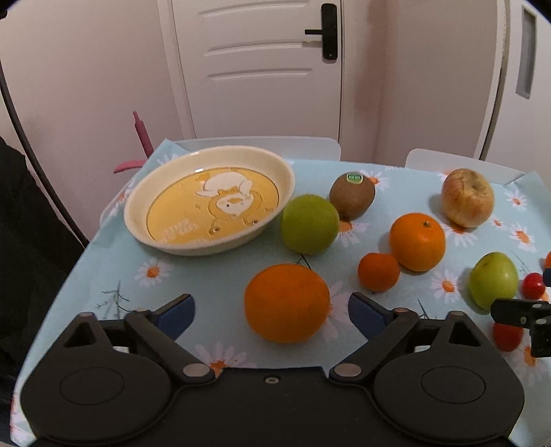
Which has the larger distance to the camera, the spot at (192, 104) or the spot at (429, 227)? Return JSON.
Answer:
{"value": "spot at (192, 104)"}
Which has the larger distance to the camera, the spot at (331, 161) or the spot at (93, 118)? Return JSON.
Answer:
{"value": "spot at (93, 118)"}
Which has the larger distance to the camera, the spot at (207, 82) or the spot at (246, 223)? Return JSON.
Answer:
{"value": "spot at (207, 82)"}
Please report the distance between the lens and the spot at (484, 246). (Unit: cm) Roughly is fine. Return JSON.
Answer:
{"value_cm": 23}
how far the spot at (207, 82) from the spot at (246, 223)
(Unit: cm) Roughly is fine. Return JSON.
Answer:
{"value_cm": 111}
